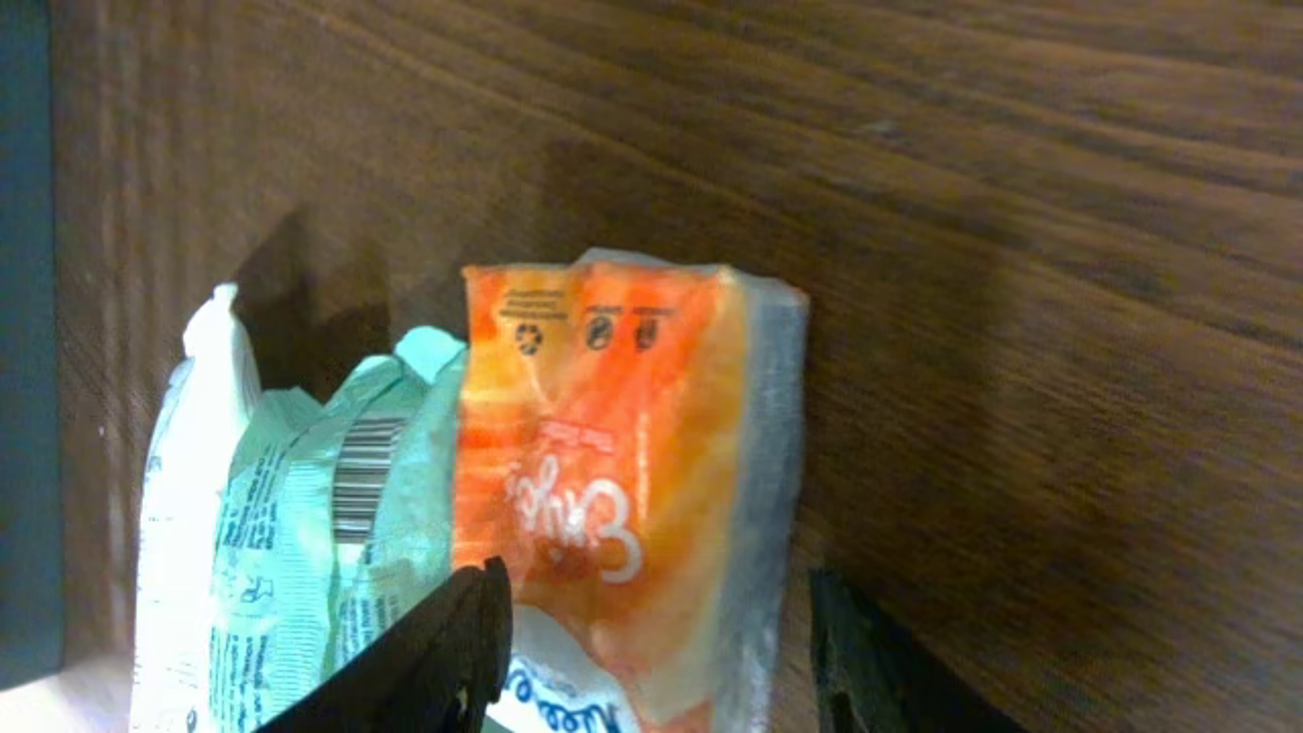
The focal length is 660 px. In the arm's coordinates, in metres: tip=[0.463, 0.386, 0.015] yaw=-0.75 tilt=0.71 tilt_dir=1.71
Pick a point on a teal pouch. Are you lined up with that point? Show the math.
Teal pouch: at (336, 508)
Going straight down, the gripper lands at: (644, 606)
Gap right in the image ~ -0.058 m
Gap up in the image ~ 0.008 m
Image right, in the arm's axes = (cos(yaw), sin(yaw)) = (cos(-0.75), sin(-0.75)) = (0.732, -0.682)
Image up, in the arm's axes = (-sin(yaw), cos(yaw)) = (0.682, 0.732)
Move = gap right * image right + gap up * image up = -0.058 * (0.732, -0.682) + 0.008 * (0.682, 0.732) = (-0.037, 0.045) m
Goal = tip + move = (0.463, 0.386) + (-0.037, 0.045) = (0.426, 0.431) m
Distance to move = sqrt((-0.037)**2 + 0.045**2) = 0.058 m
Lined up (within 0.02 m)? 0.058 >= 0.02, so no
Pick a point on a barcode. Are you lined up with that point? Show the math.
Barcode: at (373, 434)
Going straight down, the gripper lands at: (644, 606)
Gap right in the image ~ -0.054 m
Gap up in the image ~ 0.022 m
Image right, in the arm's axes = (cos(yaw), sin(yaw)) = (cos(-0.75), sin(-0.75)) = (0.732, -0.682)
Image up, in the arm's axes = (-sin(yaw), cos(yaw)) = (0.682, 0.732)
Move = gap right * image right + gap up * image up = -0.054 * (0.732, -0.682) + 0.022 * (0.682, 0.732) = (-0.025, 0.053) m
Goal = tip + move = (0.463, 0.386) + (-0.025, 0.053) = (0.438, 0.439) m
Distance to move = sqrt((-0.025)**2 + 0.053**2) = 0.059 m
Lined up (within 0.02 m)? 0.059 >= 0.02, so no
